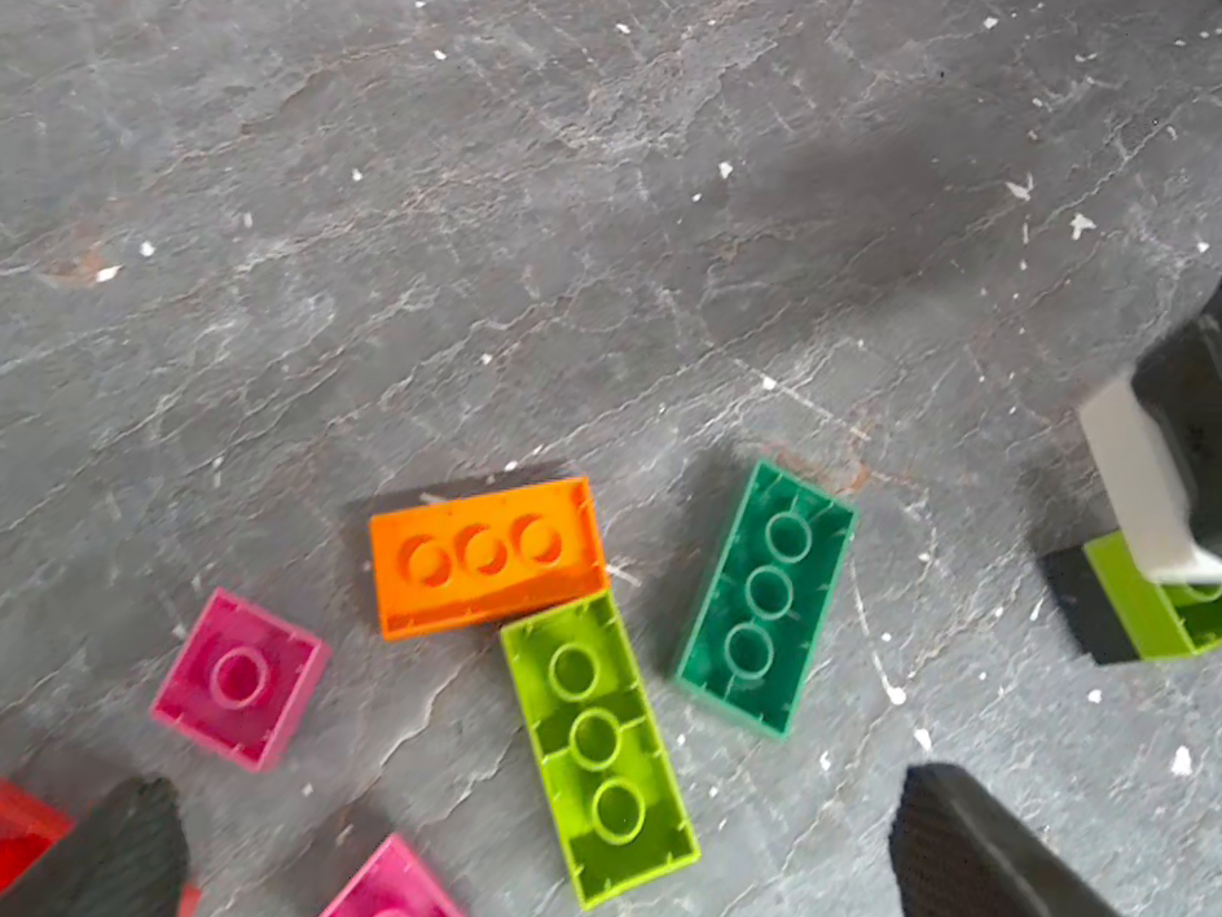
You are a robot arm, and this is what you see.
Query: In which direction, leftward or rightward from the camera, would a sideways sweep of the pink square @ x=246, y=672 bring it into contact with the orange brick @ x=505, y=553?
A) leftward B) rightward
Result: B
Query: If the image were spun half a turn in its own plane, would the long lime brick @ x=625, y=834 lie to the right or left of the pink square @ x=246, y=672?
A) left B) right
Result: A
